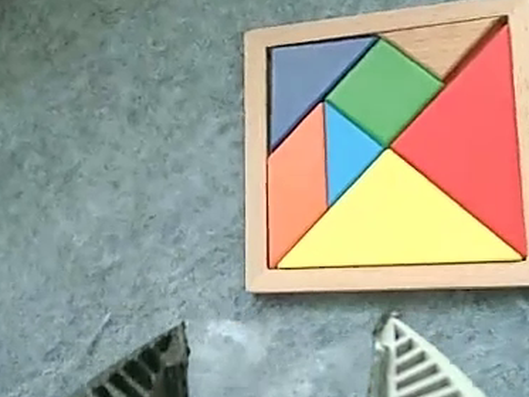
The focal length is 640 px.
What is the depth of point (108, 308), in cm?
30.0
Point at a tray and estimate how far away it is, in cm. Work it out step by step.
Position in the image: (400, 277)
Opposite edges: (393, 10), (400, 289)
Size in pixels = sqrt((400 - 393)^2 + (289 - 10)^2) = 279 px
Actual size: about 11.9 cm
Distance = focal length * actual size / size in pixels = 640 * 11.9 / 279 = 27.3 cm
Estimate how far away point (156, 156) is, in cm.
30.5
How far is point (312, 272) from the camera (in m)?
0.266
